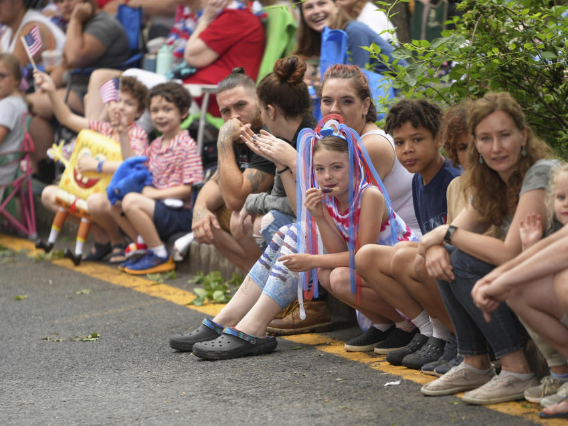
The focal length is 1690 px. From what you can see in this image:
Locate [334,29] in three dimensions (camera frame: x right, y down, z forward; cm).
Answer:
(37, -135, 1246)

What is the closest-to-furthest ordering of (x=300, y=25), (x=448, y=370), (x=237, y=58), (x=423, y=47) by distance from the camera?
(x=448, y=370)
(x=423, y=47)
(x=300, y=25)
(x=237, y=58)

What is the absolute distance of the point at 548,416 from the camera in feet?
20.1

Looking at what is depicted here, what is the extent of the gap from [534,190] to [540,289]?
519mm

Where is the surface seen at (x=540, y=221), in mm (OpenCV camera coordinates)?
(971, 33, 6394)

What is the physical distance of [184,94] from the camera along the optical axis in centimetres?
1418

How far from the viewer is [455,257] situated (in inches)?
267

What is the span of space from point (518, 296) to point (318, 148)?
94.4 inches

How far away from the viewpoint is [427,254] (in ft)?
22.8

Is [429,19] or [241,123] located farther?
[429,19]

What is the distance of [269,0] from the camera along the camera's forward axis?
54.6 feet

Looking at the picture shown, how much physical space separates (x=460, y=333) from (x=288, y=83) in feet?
9.61

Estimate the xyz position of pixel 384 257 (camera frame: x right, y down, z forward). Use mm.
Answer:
(456, 201, 7689)

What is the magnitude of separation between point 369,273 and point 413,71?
4.70 ft

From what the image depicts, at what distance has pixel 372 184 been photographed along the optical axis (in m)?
8.35

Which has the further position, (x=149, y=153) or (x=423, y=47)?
(x=149, y=153)

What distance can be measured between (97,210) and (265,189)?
13.5 feet

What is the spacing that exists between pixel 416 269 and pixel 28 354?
113 inches

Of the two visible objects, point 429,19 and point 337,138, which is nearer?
point 337,138

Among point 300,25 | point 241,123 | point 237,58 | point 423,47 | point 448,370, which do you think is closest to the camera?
point 448,370

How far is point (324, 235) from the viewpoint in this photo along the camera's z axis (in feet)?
27.5

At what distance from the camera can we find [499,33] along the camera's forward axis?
8496mm

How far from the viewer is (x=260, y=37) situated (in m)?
16.1
